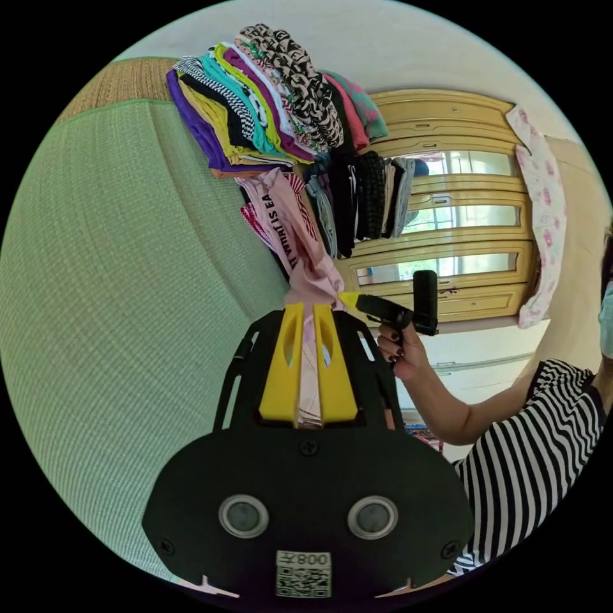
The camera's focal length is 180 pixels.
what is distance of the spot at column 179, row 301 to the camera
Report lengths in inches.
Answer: about 10.2 inches
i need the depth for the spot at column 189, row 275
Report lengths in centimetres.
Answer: about 27.7 centimetres
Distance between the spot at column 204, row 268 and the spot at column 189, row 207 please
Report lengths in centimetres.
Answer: about 12.9 centimetres
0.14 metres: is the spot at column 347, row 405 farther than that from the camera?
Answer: no
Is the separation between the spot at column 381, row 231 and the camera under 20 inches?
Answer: no
